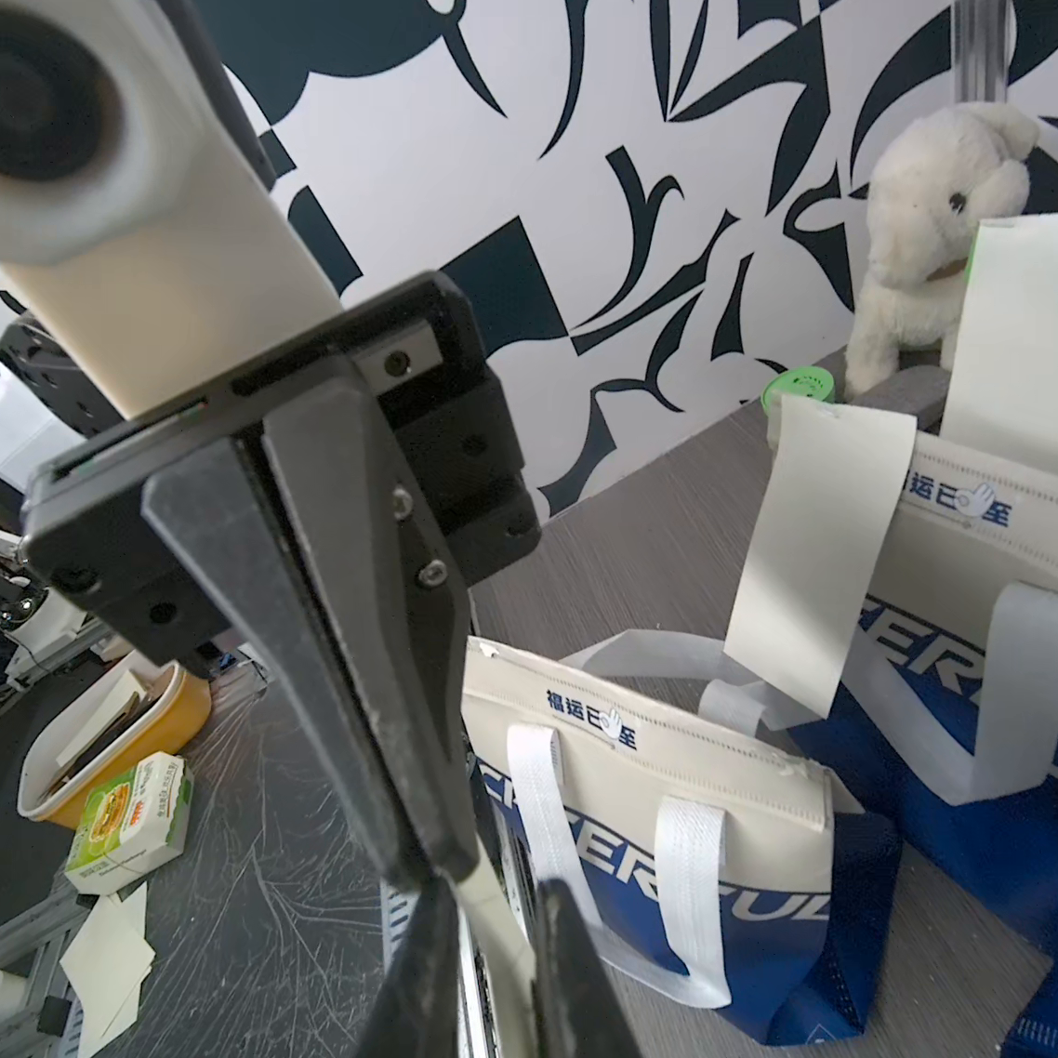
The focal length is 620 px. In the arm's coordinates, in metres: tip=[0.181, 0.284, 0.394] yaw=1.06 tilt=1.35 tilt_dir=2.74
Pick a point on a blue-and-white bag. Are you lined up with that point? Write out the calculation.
Blue-and-white bag: at (1056, 664)
Where the gripper would land if lowered straight down: (518, 906)
Offset right in the picture: about 0.144 m
Offset up in the picture: about 0.113 m
Picture right, in the arm's axes = (cos(yaw), sin(yaw)) = (cos(1.06), sin(1.06)) = (0.489, 0.872)
Picture up, in the arm's axes = (-sin(yaw), cos(yaw)) = (-0.872, 0.489)
Move = offset right * picture right + offset up * picture up = 0.144 * (0.489, 0.872) + 0.113 * (-0.872, 0.489) = (-0.028, 0.181) m
Goal = tip + move = (0.181, 0.284) + (-0.028, 0.181) = (0.153, 0.465) m
Distance to move = sqrt((-0.028)^2 + 0.181^2) = 0.183 m
Lined up (within 0.02 m)? 0.183 >= 0.02, so no
